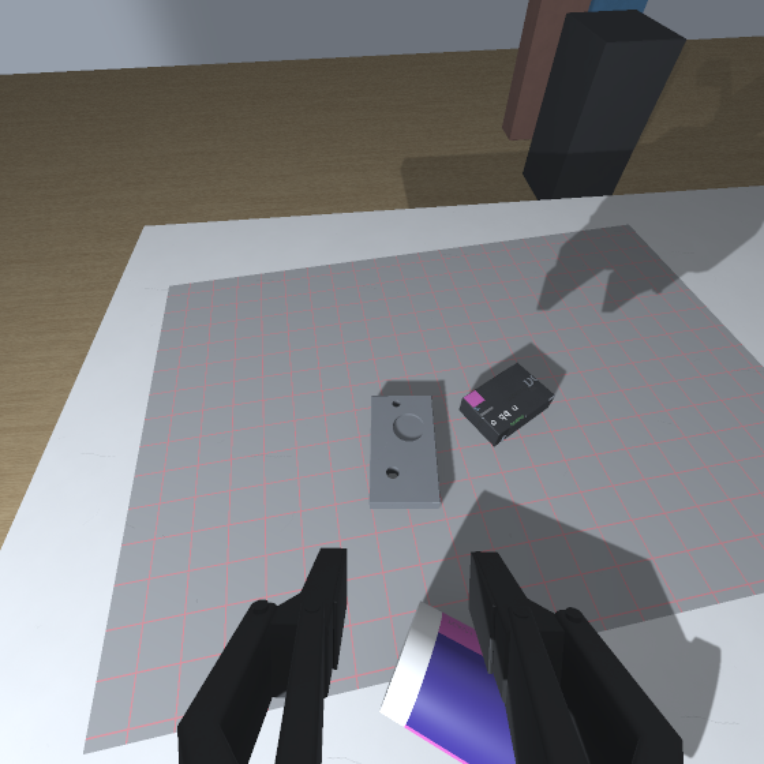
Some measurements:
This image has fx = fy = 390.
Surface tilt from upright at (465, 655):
63°
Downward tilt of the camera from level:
55°
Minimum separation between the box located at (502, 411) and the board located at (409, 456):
27 mm
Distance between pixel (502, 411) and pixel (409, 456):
93 mm
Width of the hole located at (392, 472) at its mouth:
11 mm
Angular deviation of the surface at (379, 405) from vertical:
90°
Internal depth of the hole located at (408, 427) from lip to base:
3 mm
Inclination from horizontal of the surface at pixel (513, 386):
0°
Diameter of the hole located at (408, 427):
28 mm
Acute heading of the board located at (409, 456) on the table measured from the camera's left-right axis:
90°
